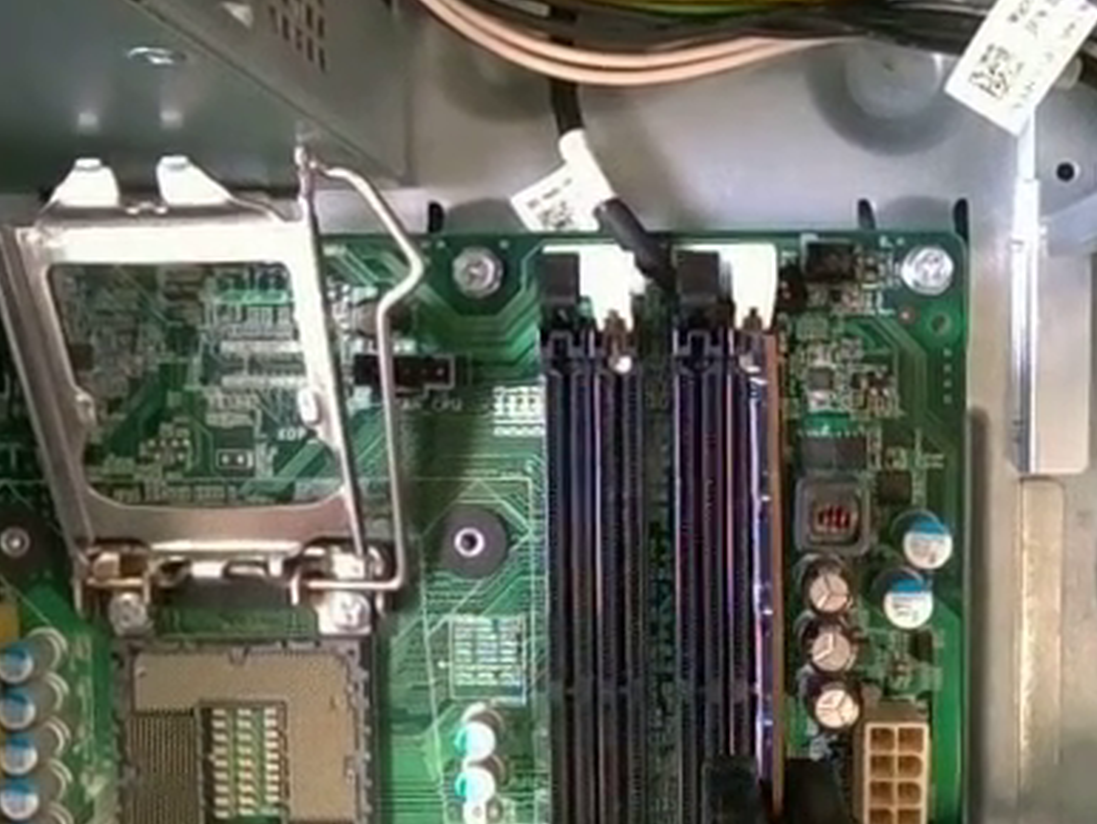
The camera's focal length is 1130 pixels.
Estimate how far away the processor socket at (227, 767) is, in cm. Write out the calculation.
Physical size ≈ 3.9 cm
Endpoints: (126, 767), (368, 767)
Apparent size = 368 - 126 = 242 px
Depth = focal length · physical size / apparent size = 1130 · 3.9 / 242 = 18.2 cm
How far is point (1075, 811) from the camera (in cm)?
19.8
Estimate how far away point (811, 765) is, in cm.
16.1
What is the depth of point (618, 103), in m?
0.186
